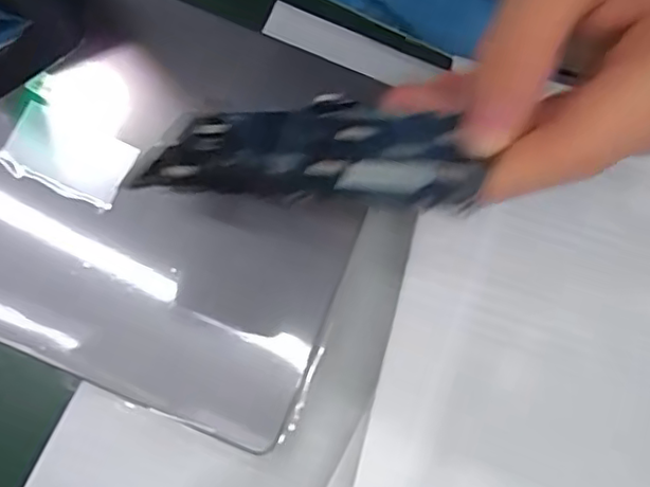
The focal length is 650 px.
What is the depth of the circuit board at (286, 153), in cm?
21.4
